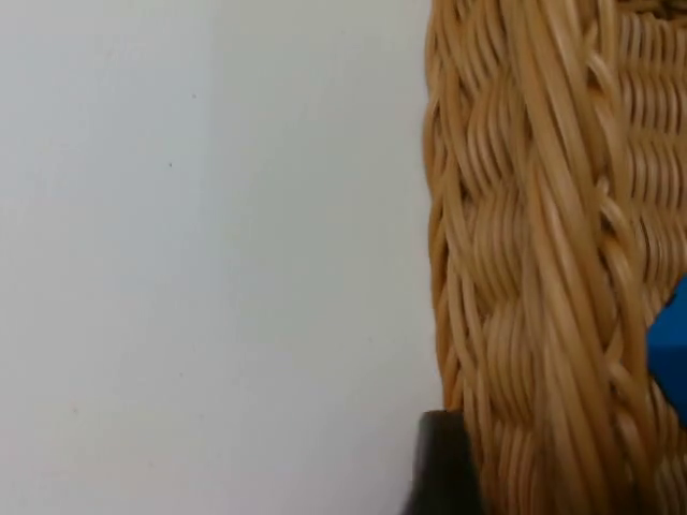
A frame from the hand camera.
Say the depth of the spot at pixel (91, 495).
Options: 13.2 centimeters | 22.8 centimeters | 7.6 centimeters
13.2 centimeters
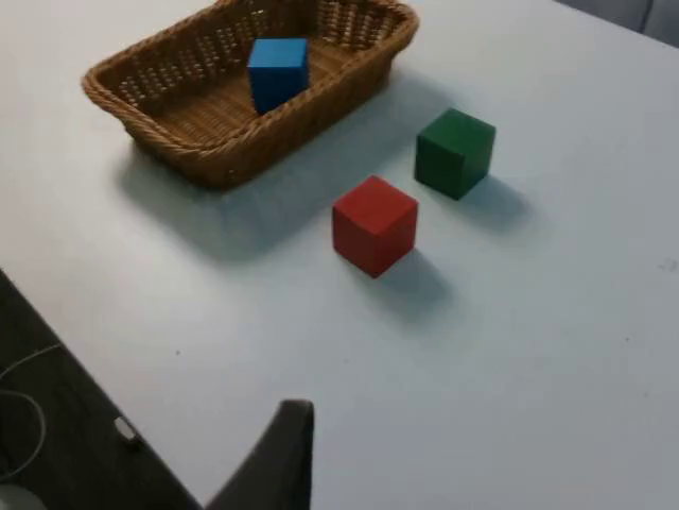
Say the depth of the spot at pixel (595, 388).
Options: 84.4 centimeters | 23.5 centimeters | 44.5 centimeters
44.5 centimeters
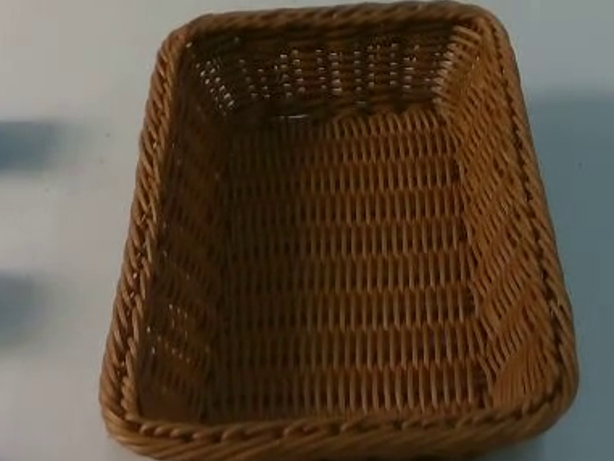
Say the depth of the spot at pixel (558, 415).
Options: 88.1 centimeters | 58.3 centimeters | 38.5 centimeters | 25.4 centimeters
38.5 centimeters
